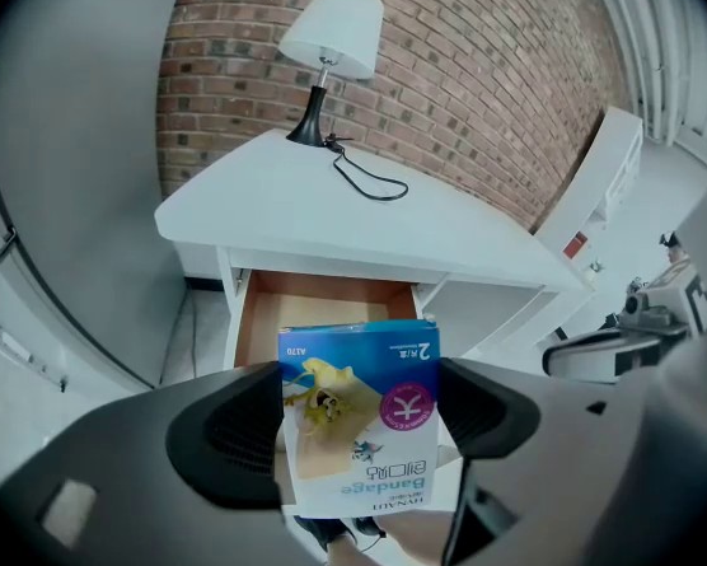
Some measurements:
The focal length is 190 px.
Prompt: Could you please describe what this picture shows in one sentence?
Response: A gripper holds a small box in front of a white desk with an open drawer, with a lamp on top and a brick-patterned wall behind it.

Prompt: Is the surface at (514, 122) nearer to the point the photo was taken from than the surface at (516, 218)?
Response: Yes.

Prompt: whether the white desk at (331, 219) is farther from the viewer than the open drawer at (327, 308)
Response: No.

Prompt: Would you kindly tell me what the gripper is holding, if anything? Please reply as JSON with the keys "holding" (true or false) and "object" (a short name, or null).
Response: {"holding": true, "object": "bandage box"}

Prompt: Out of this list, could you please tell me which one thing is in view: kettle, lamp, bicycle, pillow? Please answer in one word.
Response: Lamp

